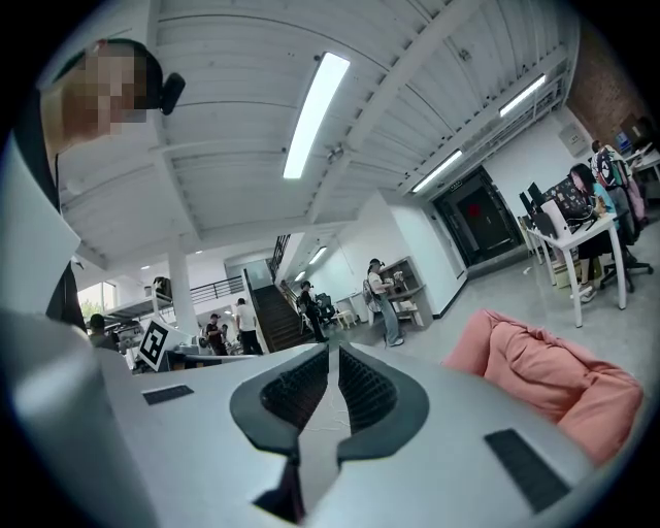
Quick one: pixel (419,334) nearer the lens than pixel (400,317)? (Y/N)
Y
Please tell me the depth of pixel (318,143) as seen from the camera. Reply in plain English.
It's 1.77 m away.
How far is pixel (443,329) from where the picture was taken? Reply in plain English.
The camera is 2.26 m from pixel (443,329).
